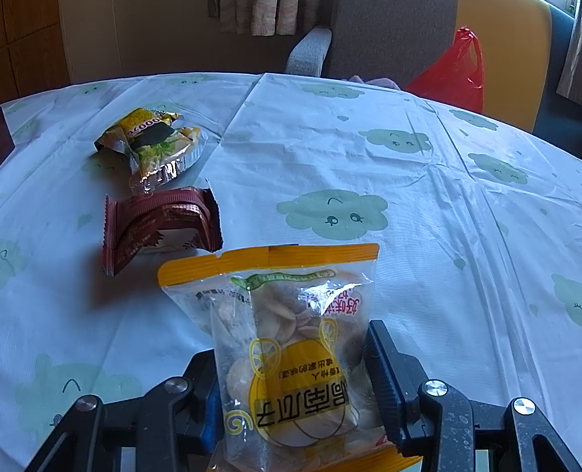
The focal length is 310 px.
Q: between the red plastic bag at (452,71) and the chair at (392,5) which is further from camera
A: The chair
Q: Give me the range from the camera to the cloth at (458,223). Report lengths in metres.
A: 0.180 m
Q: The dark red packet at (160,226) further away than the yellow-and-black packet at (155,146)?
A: No
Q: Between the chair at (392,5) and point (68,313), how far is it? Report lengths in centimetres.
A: 102.6 cm
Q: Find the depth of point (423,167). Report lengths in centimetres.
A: 22.4 cm
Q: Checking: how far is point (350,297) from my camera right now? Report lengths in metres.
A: 0.104 m
